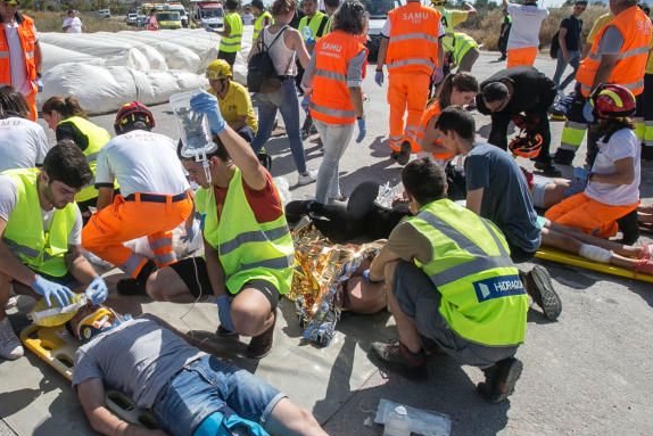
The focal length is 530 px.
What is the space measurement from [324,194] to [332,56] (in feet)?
3.89

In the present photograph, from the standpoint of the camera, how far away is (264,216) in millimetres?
2756

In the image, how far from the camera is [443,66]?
830 centimetres

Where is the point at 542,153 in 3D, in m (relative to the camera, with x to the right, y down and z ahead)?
(2.32, -0.73, 6.37)

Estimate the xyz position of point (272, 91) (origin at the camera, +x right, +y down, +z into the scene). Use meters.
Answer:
(-0.59, -1.33, 5.50)

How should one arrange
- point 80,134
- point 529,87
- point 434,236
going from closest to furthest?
point 434,236
point 80,134
point 529,87

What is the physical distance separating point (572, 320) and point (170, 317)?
2511 mm

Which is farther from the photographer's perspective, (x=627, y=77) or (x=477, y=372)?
(x=627, y=77)

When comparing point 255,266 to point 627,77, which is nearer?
point 255,266

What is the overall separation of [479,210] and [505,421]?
126 cm

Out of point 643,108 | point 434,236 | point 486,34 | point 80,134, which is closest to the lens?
point 434,236

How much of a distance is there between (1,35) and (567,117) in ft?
19.6

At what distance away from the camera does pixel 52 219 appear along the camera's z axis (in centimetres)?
285

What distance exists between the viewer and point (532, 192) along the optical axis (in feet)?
16.4

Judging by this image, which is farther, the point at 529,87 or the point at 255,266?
the point at 529,87

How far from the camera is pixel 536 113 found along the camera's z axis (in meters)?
5.83

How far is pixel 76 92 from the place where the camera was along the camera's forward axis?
7400mm

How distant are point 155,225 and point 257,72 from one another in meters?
2.57

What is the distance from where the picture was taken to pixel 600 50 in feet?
18.7

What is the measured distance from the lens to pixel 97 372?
2.26 metres

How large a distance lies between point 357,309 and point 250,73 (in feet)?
9.79

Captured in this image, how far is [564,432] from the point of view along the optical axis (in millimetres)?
2692

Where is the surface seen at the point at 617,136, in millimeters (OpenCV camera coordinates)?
(2010, -593, 4173)
